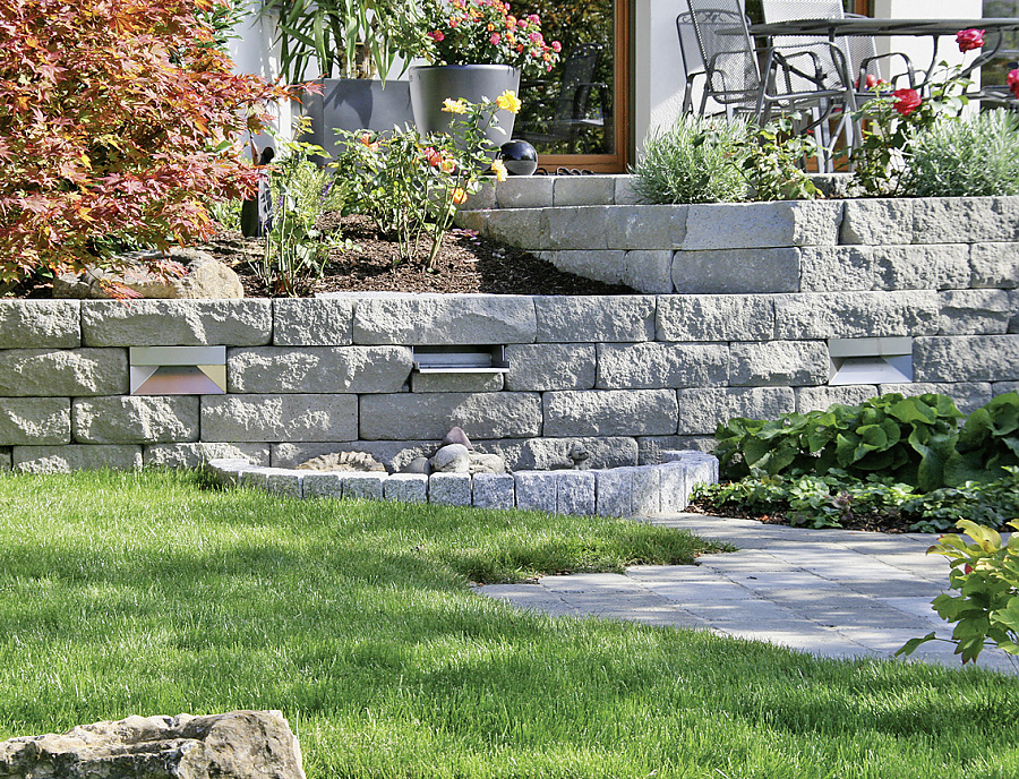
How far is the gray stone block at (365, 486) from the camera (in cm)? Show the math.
Edges: (341, 483), (383, 486)
True size ≈ 17.8 cm
Size in the image = √((383 - 341)² + (486 - 483)²) = 42 px
Focal length ≈ 2070 px
Depth = focal length · true size / size in the image = 2070 · 17.8 / 42 = 877.3 cm
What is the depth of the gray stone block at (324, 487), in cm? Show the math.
Edges: (303, 485), (341, 485)
True size ≈ 16.3 cm
Size in the image = 341 - 303 = 38 px
Depth = focal length · true size / size in the image = 2070 · 16.3 / 38 = 887.9 cm
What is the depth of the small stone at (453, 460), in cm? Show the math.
Edges: (431, 461), (470, 461)
True size ≈ 17.4 cm
Size in the image = 470 - 431 = 39 px
Depth = focal length · true size / size in the image = 2070 · 17.4 / 39 = 923.5 cm
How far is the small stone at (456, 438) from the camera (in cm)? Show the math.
Edges: (442, 441), (473, 448)
True size ≈ 14.9 cm
Size in the image = √((473 - 442)² + (448 - 441)²) = 32 px
Depth = focal length · true size / size in the image = 2070 · 14.9 / 32 = 963.8 cm
